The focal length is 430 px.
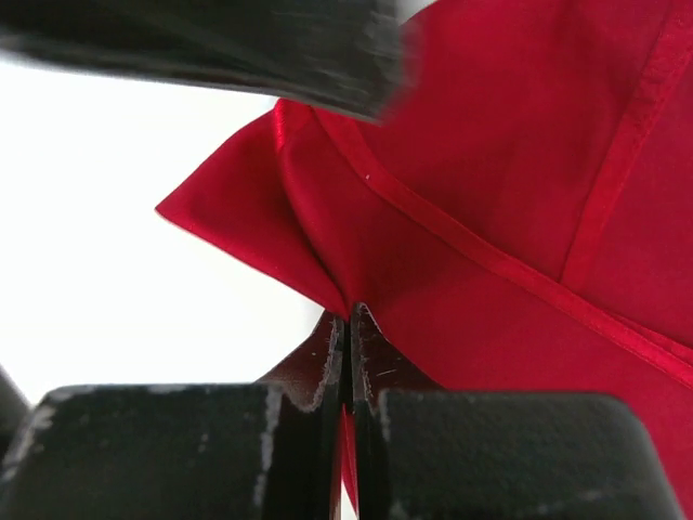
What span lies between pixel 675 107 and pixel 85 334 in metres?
0.251

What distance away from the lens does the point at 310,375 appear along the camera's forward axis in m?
0.083

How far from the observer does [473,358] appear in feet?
0.549

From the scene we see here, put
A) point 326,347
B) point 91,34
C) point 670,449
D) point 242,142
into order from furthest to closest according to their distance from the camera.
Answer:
point 670,449
point 242,142
point 326,347
point 91,34

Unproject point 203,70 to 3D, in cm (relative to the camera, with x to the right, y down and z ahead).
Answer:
(-2.7, -3.4, 7.5)

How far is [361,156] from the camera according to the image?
6.25 inches

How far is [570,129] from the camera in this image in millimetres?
155

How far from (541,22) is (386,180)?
0.255 feet

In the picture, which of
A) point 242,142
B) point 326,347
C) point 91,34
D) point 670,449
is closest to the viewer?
point 91,34

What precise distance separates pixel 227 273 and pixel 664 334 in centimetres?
17.4

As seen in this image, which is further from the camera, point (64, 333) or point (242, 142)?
point (64, 333)

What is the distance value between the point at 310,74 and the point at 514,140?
0.319 ft

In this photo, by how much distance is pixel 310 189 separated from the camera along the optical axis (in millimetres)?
150

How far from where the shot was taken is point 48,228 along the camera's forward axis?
0.178m

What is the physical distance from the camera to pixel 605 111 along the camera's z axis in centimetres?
15.2

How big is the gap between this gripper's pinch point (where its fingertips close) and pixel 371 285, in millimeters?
17

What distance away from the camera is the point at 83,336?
186 millimetres

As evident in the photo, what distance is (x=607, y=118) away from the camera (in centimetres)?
15.3

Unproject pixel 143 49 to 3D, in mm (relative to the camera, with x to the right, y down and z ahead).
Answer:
(-33, -34, 67)

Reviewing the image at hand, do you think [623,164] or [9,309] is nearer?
[623,164]

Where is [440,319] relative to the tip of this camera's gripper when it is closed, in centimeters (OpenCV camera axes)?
(3.6, 0.5, 1.6)

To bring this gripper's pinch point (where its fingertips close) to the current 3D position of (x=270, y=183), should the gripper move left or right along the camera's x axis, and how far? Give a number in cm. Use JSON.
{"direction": "left", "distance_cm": 2.8}

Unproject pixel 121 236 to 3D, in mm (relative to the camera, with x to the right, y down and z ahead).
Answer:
(-96, -11, 176)

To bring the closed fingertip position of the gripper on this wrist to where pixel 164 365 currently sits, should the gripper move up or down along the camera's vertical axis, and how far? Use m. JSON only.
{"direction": "down", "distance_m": 0.028}

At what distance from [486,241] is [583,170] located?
44 millimetres

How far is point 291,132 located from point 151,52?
0.083 m

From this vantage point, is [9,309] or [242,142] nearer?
[242,142]
